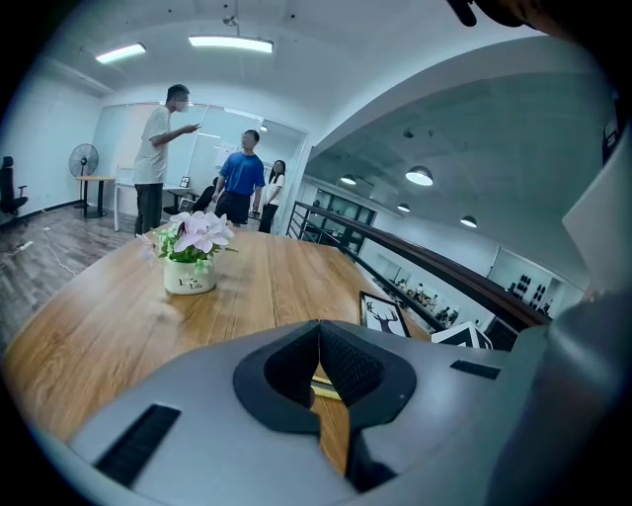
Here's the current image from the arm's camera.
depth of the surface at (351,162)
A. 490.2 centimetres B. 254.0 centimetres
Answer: A
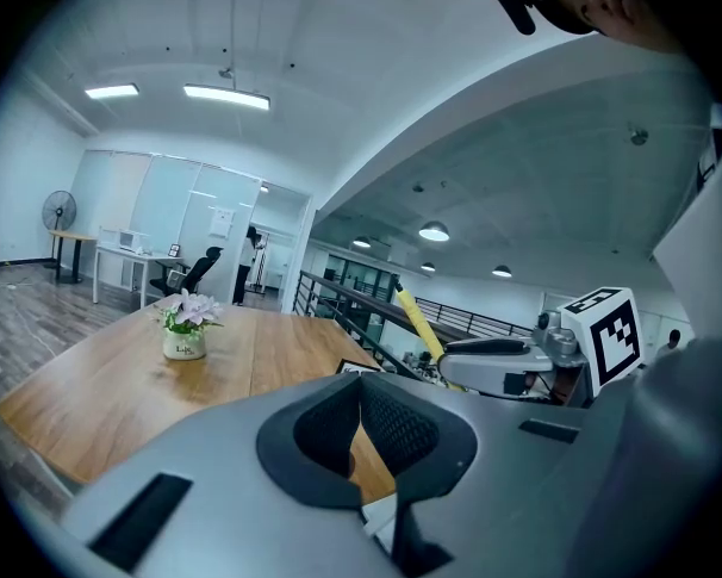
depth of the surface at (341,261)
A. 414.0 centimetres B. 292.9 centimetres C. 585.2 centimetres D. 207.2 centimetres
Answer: C
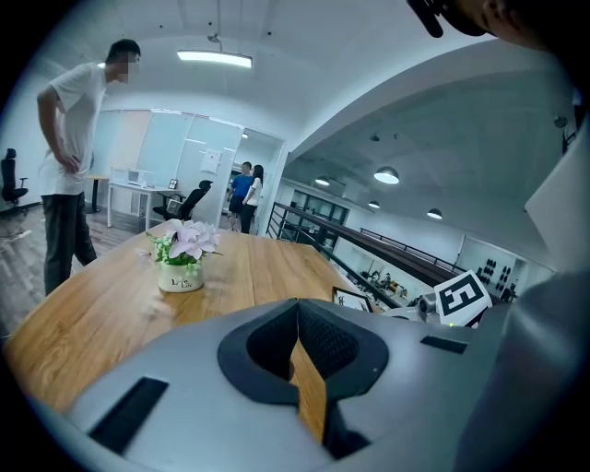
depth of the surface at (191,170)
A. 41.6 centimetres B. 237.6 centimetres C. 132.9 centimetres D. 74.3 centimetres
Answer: B
